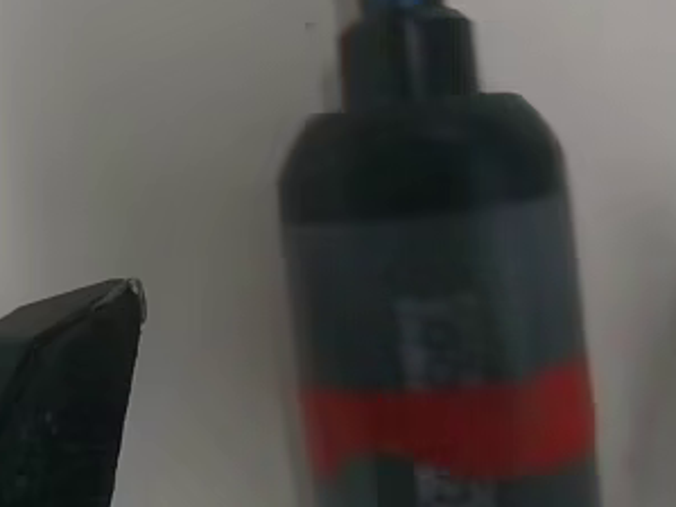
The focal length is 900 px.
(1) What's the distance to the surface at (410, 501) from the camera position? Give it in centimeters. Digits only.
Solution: 9.5
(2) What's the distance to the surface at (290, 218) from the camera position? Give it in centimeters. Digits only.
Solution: 10.1
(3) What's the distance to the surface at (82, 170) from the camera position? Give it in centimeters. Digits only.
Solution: 11.8
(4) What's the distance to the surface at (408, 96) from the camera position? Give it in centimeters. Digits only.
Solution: 9.6
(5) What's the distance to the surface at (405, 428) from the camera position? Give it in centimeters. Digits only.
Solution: 9.4
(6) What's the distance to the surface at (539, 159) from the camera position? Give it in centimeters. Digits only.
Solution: 9.4
